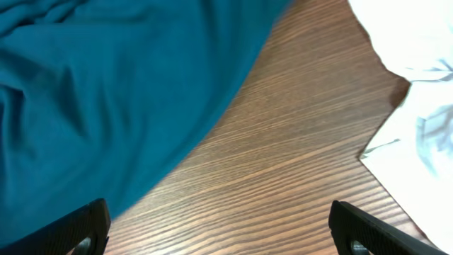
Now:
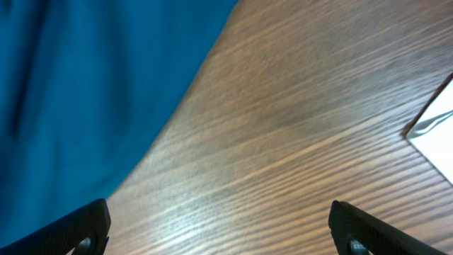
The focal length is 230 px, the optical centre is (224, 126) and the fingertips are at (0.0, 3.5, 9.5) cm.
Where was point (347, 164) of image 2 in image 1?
[319, 175]
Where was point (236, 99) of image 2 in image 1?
[244, 119]
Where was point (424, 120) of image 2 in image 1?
[370, 148]
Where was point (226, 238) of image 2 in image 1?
[224, 229]
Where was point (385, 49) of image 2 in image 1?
[343, 98]
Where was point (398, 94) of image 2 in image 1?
[352, 128]
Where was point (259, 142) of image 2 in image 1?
[257, 152]
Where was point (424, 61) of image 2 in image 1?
[367, 109]
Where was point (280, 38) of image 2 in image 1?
[276, 83]
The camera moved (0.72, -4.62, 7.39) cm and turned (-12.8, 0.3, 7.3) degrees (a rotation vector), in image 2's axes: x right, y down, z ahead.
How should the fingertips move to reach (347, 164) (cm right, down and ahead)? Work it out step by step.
Match in image 1: (319, 175)
Lens distortion: small
Without the rotation = (319, 175) rotated by (12.8, -0.3, -7.3) degrees = (318, 111)
Parallax in y = 111 - 164 = -53 px
Pixels from centre = 111 - 126 = -15 px
Depth = (focal length * move down - pixels from centre * move ahead) / parallax = (230 * (-4.62) - (-15) * 7.39) / (-53) = (-1062.6 - (-110.85)) / (-53) = -951.75 / (-53) = 18.0 cm
Right of the camera = (x - centre x) * depth / focal length = (347 - 224) * 18.0 / 230 = 9.6 cm
Down from the camera = (y - centre y) * depth / focal length = (164 - 126) * 18.0 / 230 = 3.0 cm
From the fingertips = (right, down, depth) - fingertips = (9.6, 3.0, 18.0) - (0.0, 3.5, 9.5) = (9.6, -0.5, 8.5) cm
Between the fingers? no
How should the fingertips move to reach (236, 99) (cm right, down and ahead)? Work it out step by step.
Match in image 1: (244, 119)
Lens distortion: small
Without the rotation = (244, 119) rotated by (12.8, -0.3, -7.3) degrees = (239, 64)
Parallax in y = 64 - 99 = -35 px
Pixels from centre = 64 - 126 = -62 px
Depth = (focal length * move down - pixels from centre * move ahead) / parallax = (230 * (-4.62) - (-62) * 7.39) / (-35) = (-1062.6 - (-458.18)) / (-35) = -604.42 / (-35) = 17.3 cm
Right of the camera = (x - centre x) * depth / focal length = (236 - 224) * 17.3 / 230 = 0.9 cm
Down from the camera = (y - centre y) * depth / focal length = (99 - 126) * 17.3 / 230 = -2.0 cm
From the fingertips = (right, down, depth) - fingertips = (0.9, -2.0, 17.3) - (0.0, 3.5, 9.5) = (0.9, -5.5, 7.8) cm
Between the fingers? no
